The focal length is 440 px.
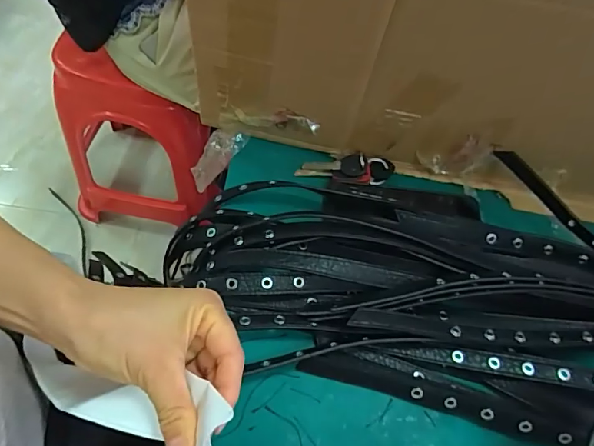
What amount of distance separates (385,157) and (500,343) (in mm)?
225

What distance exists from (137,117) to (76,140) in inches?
7.13

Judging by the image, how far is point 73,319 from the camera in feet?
0.802

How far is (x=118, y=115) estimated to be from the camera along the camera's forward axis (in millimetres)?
889

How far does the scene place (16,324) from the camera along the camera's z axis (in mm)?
268

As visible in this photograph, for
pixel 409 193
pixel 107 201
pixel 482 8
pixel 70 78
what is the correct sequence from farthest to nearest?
pixel 107 201
pixel 70 78
pixel 409 193
pixel 482 8

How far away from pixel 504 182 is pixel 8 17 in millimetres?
1816

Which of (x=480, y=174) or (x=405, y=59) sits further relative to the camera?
(x=480, y=174)

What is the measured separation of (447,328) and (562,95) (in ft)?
0.754

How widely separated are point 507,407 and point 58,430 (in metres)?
0.360

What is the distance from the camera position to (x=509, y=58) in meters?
0.361

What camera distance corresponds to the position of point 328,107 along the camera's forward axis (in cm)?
43.0

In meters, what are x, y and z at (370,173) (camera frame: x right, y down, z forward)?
(0.082, -0.055, 0.486)

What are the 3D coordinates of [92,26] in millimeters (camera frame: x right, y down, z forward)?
(-342, -328, 731)

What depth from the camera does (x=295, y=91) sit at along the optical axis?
420 millimetres

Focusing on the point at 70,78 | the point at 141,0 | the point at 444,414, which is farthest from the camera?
the point at 70,78

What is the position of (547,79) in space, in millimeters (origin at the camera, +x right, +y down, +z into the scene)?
(215, -123, 378)

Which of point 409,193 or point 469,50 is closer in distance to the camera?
point 469,50

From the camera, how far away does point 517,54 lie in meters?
0.359

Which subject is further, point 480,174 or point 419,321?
point 480,174

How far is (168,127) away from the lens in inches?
35.96

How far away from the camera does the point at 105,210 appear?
1083 millimetres

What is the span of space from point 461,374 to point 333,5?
1.065 ft
